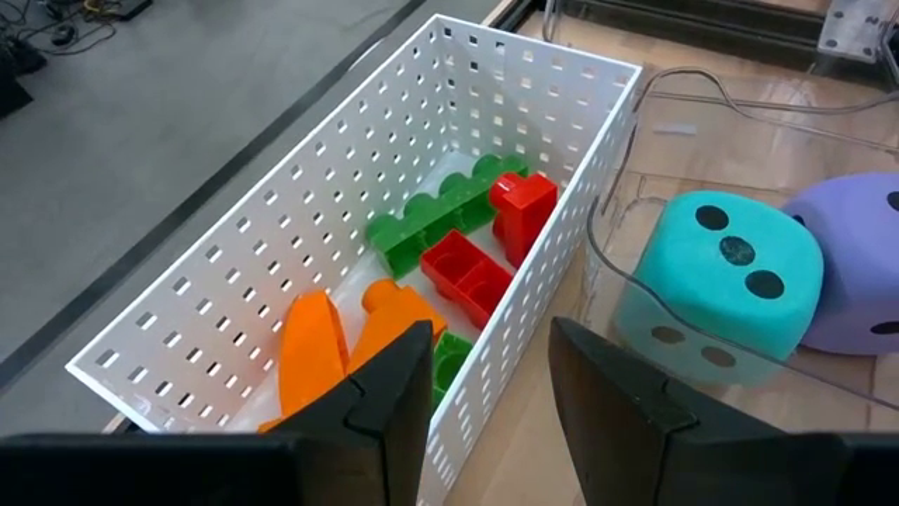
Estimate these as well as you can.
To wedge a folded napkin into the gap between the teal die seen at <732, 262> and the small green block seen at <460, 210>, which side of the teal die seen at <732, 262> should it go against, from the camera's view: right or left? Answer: Left.
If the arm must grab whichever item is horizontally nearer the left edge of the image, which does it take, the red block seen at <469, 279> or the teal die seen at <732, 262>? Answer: The red block.
